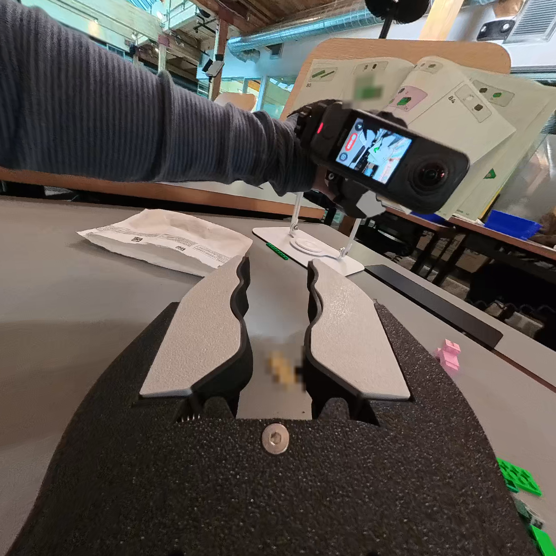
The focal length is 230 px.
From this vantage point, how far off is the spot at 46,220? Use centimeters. Around 31.6 centimeters
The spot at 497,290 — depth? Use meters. Around 1.471 meters
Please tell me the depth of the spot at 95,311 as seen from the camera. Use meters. Around 0.209 meters
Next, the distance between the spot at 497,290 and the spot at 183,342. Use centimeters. Around 198.9 centimeters
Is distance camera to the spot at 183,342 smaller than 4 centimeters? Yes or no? No
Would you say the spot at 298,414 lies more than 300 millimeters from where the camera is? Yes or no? No
